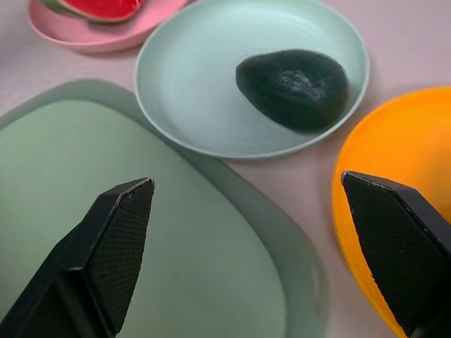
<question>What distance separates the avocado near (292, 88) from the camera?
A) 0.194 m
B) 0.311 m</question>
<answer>A</answer>
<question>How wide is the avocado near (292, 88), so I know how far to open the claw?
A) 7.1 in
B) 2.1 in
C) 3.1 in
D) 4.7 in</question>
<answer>C</answer>
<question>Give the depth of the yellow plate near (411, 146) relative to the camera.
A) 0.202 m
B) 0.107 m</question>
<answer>A</answer>
